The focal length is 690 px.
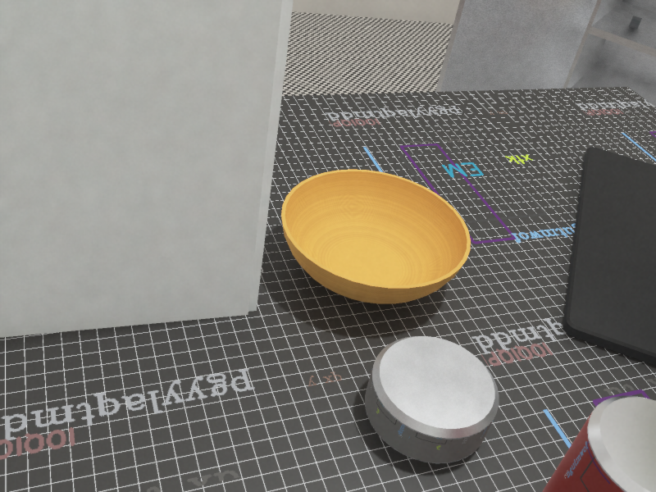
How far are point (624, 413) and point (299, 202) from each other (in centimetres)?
32.0

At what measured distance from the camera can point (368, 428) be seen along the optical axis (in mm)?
458

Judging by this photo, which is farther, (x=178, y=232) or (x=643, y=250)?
(x=643, y=250)

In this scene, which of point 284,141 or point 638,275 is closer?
point 638,275

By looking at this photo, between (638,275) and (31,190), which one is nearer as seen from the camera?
(31,190)

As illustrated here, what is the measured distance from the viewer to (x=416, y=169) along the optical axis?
72.1 cm

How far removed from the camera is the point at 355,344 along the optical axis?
20.27 inches

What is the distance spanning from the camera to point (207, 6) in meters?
0.36

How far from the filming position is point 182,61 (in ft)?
1.25

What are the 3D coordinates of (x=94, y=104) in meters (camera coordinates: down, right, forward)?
(-0.078, -0.129, 0.382)

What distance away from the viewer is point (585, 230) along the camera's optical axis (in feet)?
2.16

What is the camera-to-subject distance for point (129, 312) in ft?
1.60

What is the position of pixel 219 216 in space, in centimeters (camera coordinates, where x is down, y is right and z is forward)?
(-2.0, -7.1, 45.5)

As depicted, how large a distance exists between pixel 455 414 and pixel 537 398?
0.322 feet

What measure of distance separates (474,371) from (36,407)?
0.28 m

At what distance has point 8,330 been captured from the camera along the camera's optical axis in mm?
469

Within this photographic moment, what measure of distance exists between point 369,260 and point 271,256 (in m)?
0.08
